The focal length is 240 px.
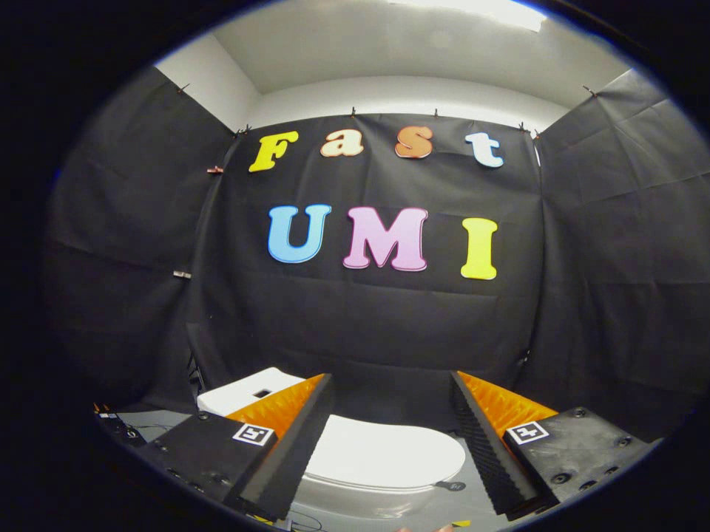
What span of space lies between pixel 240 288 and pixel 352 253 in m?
0.657

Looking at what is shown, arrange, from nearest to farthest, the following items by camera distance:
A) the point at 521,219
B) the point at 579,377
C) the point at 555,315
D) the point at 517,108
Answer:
the point at 579,377, the point at 555,315, the point at 521,219, the point at 517,108

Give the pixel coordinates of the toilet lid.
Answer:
(381, 457)

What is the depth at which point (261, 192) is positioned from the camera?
1219 millimetres

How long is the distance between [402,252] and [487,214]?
0.466 meters

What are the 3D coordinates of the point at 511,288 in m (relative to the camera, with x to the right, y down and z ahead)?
(0.714, 0.120, 0.923)

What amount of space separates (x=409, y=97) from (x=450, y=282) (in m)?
1.436

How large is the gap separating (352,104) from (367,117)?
25.8 cm

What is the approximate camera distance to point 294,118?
130.0cm

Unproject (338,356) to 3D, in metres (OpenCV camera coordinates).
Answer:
(-0.095, 0.498, 1.077)

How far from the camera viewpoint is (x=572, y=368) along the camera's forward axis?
1.928 feet

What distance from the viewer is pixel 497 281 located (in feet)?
3.091

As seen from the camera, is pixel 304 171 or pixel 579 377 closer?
pixel 579 377

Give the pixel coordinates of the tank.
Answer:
(241, 393)

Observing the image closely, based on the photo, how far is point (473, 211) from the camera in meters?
0.994

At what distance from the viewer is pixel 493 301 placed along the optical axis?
0.939 meters

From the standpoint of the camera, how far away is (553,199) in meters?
0.824

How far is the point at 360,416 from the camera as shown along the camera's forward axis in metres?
1.037

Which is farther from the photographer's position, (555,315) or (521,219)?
(521,219)
